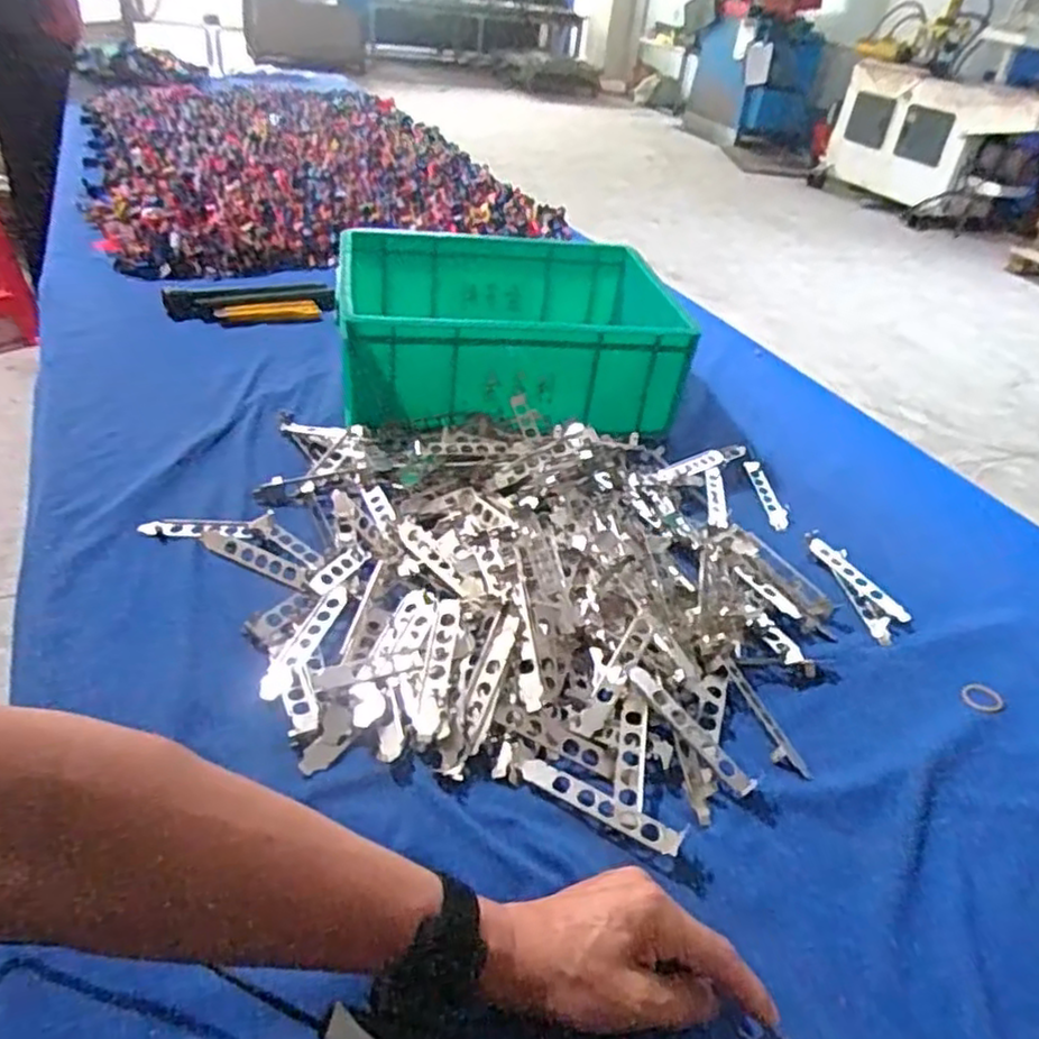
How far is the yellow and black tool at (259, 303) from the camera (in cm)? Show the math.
Opposite edges: (164, 309), (335, 304)
True span parallel to the image plane ≈ 25.0 cm
Span in the image = √((335 − 164)² + (309 − 304)²) = 171 px
Focal length ≈ 780 px
Distance = focal length × true span ÷ span in the image = 780 × 25.0 ÷ 171 = 114.0 cm
